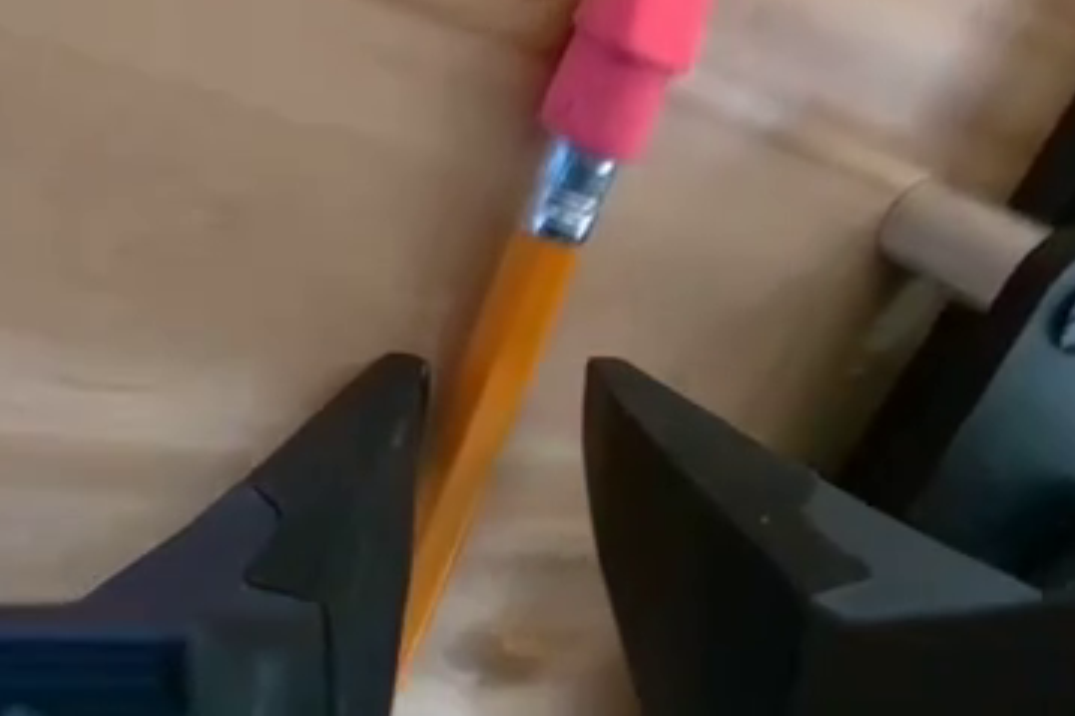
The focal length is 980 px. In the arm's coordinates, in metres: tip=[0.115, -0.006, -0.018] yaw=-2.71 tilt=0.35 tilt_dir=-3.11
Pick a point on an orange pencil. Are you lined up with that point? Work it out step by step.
Orange pencil: at (507, 304)
Going straight down, the gripper lands at: (509, 399)
Offset right in the image ≈ -0.001 m
Offset up in the image ≈ 0.014 m
Image right, in the arm's axes = (cos(yaw), sin(yaw)) = (cos(-2.71), sin(-2.71)) = (-0.908, -0.418)
Image up, in the arm's axes = (-sin(yaw), cos(yaw)) = (0.418, -0.908)
Move = offset right · image right + offset up · image up = -0.001 · (-0.908, -0.418) + 0.014 · (0.418, -0.908) = (0.007, -0.012) m
Goal = tip + move = (0.115, -0.006) + (0.007, -0.012) = (0.122, -0.018) m
Distance to move = √(0.007² + (-0.012)²) = 0.014 m
Lined up (within 0.02 m)? 0.014 < 0.02, so yes
